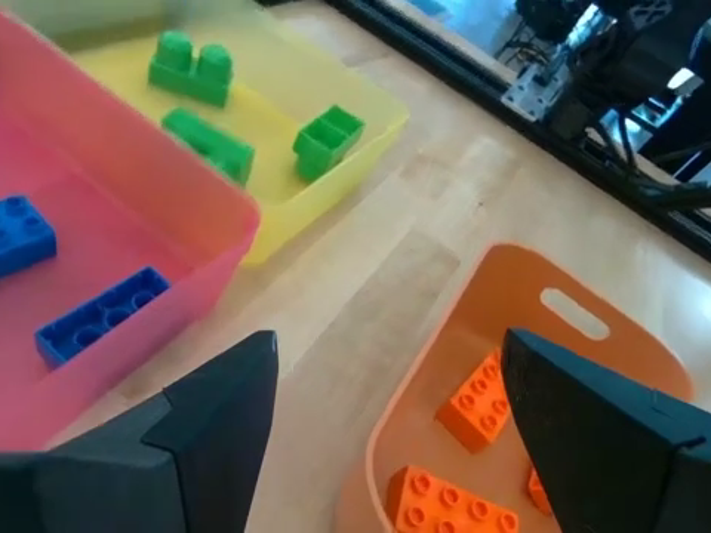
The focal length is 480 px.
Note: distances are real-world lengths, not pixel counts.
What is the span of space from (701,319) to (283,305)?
433 millimetres

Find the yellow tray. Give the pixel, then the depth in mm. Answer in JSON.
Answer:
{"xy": [310, 89], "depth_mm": 407}

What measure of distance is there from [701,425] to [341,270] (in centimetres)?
28.1

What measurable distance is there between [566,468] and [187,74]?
1.282 feet

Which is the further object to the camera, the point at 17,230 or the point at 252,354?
the point at 17,230

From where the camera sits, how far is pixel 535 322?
12.47 inches

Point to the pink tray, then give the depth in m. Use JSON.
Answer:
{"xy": [0, 163], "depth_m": 0.284}

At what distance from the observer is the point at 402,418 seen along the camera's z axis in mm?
278

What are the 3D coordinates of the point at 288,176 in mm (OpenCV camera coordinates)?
(-53, -70, 378)

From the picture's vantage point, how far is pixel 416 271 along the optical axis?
36.6cm

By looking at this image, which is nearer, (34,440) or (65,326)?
(34,440)

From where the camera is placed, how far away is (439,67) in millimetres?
601

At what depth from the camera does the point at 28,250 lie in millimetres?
241

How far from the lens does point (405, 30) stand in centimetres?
62.8

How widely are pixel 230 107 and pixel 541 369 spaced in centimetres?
38.1

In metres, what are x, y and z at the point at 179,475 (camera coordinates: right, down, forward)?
(-0.022, 0.026, 0.059)

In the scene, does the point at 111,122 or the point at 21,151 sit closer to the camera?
the point at 111,122

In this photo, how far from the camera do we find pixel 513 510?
0.875ft

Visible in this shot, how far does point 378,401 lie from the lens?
0.28m
